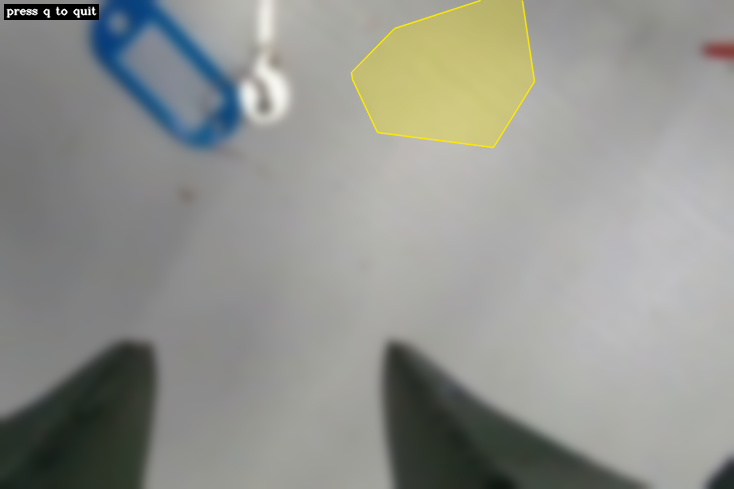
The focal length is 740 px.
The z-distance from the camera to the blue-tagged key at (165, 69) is 21.0 cm.
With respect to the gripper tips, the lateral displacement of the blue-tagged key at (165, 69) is 3.0 cm left.
